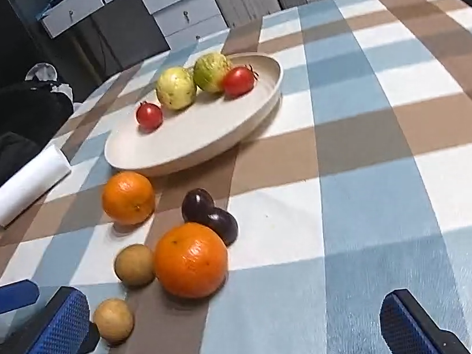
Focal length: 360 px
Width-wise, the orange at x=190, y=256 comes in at 40 mm.
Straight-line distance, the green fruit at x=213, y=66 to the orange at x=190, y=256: 244 mm.
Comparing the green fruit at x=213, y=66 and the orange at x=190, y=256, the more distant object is the green fruit.
